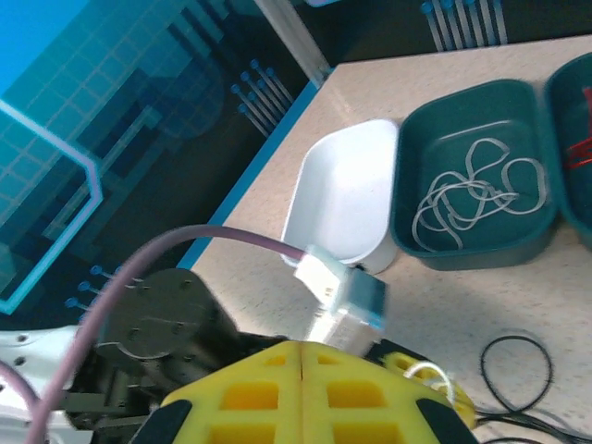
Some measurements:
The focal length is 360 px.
farther from camera: the green tray seen at (481, 254) or the surface at (109, 236)?
The surface at (109, 236).
farther from camera: the surface at (364, 314) or the surface at (372, 154)?
The surface at (372, 154).
farther from camera: the surface at (51, 277) or the surface at (525, 91)?
The surface at (51, 277).
farther from camera: the surface at (51, 245) or the surface at (290, 380)?
The surface at (51, 245).
